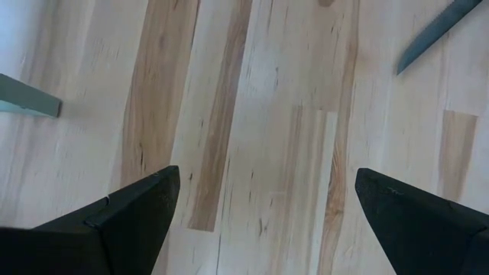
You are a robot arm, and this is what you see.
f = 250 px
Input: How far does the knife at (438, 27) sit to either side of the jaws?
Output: right 0.162 meters
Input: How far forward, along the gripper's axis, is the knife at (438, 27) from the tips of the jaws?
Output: approximately 0.144 meters
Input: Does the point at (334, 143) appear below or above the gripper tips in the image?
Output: above
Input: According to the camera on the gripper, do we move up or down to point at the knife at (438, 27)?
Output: up
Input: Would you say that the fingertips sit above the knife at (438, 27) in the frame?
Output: no
